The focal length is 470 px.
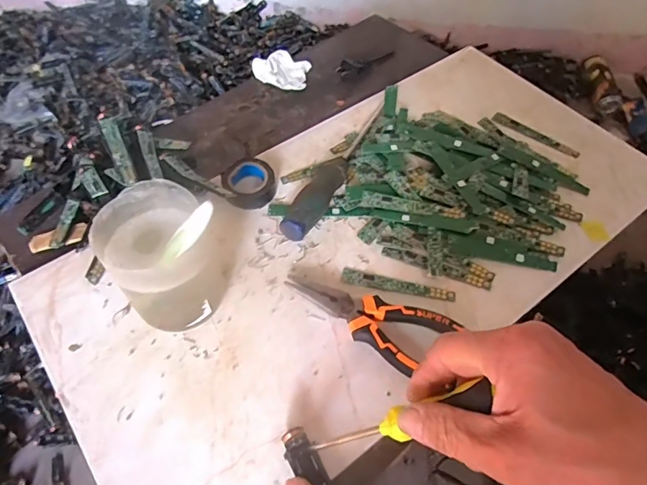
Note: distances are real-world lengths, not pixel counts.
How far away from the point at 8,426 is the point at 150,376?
53.2cm

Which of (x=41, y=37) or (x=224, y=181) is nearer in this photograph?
(x=224, y=181)

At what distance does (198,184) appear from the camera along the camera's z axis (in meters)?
0.445

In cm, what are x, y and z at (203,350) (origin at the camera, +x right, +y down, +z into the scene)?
(-9.5, 8.6, 37.1)

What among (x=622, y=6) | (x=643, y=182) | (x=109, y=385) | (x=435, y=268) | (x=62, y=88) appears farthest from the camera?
(x=62, y=88)

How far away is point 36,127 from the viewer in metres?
1.095

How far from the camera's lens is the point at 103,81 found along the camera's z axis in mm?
1146

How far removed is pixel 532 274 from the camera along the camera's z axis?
418 mm

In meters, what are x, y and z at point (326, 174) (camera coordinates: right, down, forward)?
(0.003, -0.065, 0.442)

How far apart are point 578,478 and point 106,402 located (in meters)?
0.306

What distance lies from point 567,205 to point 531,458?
32.0 cm

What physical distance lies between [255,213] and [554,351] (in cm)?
29.6

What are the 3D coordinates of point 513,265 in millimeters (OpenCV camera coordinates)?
(171, 21, 420)

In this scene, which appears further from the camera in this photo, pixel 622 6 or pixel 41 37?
pixel 41 37

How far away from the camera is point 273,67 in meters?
0.563

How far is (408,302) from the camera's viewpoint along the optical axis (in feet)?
1.299

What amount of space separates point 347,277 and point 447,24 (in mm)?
996

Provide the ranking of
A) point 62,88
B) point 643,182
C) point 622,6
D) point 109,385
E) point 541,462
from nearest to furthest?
point 541,462 → point 109,385 → point 643,182 → point 622,6 → point 62,88

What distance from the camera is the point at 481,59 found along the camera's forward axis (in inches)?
22.76

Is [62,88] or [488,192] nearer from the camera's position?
[488,192]

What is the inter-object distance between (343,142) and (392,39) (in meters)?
0.222

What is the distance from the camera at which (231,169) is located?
457 mm

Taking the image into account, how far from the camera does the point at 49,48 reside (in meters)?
1.182
